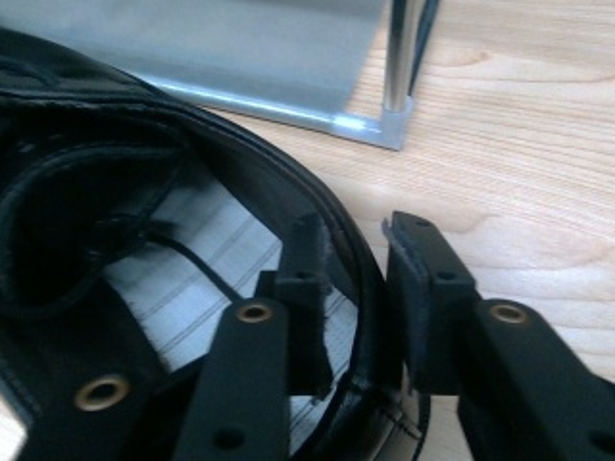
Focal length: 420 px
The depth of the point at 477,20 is 23.6 cm.
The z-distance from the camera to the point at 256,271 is 17.8 cm.
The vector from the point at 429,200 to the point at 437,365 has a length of 12.4 cm.
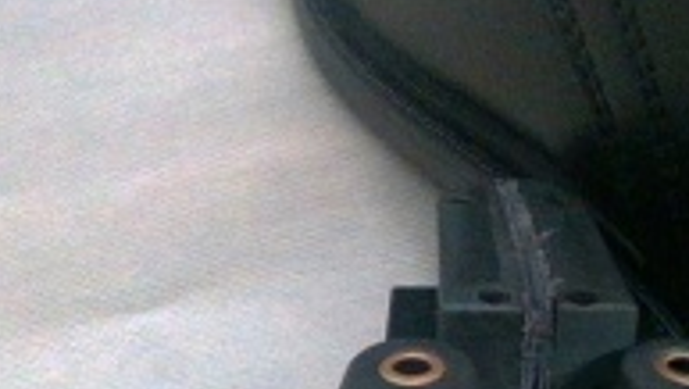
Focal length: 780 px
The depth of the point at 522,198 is 9.7 cm.
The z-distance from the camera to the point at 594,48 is 8.9 cm.
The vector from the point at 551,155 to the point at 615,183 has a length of 1.3 cm.
